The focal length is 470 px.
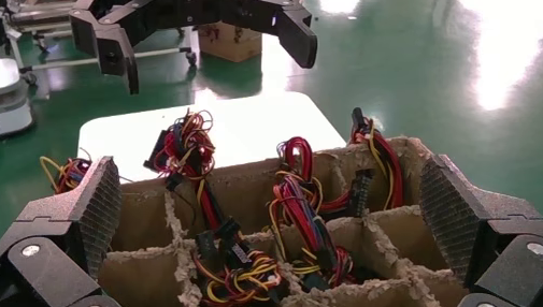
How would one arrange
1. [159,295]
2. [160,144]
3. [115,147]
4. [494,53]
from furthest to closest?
[494,53], [115,147], [160,144], [159,295]

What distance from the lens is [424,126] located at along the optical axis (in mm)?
2669

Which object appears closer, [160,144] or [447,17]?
[160,144]

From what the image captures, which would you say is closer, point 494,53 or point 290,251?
point 290,251

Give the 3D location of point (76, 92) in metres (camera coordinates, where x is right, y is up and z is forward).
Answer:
(-1.287, 0.402, 2.999)

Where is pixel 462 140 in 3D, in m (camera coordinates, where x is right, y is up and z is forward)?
(1.009, 0.073, 2.563)

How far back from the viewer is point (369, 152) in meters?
0.534

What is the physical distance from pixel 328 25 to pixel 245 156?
10.789ft

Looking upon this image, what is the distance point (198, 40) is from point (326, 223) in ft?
10.620

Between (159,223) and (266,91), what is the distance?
8.374 feet

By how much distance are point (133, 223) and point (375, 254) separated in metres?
0.246

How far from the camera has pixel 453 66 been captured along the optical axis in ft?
10.918

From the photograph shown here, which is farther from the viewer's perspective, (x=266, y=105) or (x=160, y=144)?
(x=266, y=105)

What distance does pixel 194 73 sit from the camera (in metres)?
3.229

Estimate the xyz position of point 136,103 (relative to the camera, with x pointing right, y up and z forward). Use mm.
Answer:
(-850, 313, 2873)

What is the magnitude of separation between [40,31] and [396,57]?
8.634 feet

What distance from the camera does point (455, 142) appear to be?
100.39 inches

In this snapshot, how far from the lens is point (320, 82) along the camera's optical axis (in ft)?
10.238

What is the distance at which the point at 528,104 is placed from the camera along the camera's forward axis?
2.890 metres

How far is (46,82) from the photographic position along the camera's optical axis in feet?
10.240

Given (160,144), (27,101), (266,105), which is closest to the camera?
(160,144)

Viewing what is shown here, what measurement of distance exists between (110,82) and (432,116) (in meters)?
2.072

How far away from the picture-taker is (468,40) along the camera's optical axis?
3.725m
